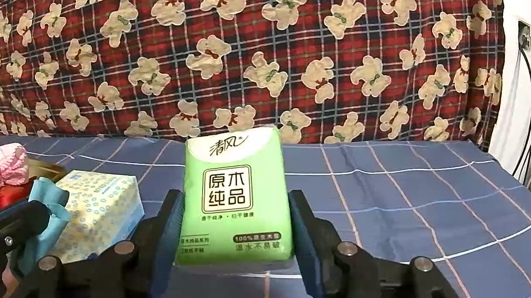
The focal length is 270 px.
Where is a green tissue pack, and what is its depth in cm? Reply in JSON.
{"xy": [236, 219], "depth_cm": 10.3}
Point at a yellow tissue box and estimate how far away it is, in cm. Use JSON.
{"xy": [105, 207], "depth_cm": 20.6}
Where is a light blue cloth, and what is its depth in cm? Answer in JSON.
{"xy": [45, 192], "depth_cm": 13.3}
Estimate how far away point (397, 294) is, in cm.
6.1
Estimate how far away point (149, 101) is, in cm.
46.1
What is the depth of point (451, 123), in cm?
41.7
